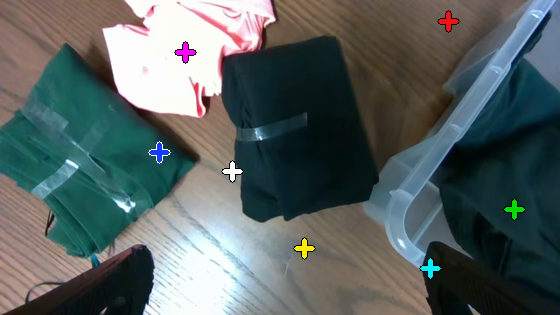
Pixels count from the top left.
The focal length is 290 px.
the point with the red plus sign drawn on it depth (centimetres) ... 33.4
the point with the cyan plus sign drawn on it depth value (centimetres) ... 9.0
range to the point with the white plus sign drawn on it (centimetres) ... 31.3
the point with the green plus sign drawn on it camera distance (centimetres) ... 23.6
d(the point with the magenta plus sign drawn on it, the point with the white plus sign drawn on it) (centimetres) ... 13.1
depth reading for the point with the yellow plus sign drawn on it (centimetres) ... 30.9
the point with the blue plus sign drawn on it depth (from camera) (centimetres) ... 27.9
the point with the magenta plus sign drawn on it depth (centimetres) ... 28.5
